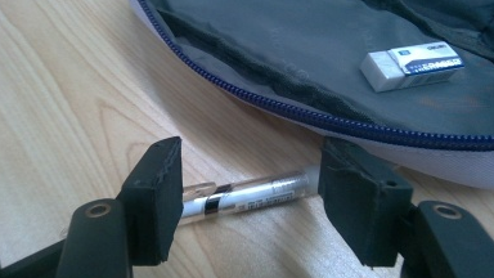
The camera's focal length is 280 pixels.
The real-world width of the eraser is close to two centimetres.
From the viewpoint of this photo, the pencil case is fifteen centimetres away.
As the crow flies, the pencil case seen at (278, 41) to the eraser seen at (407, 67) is six centimetres.
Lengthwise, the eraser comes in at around four centimetres.
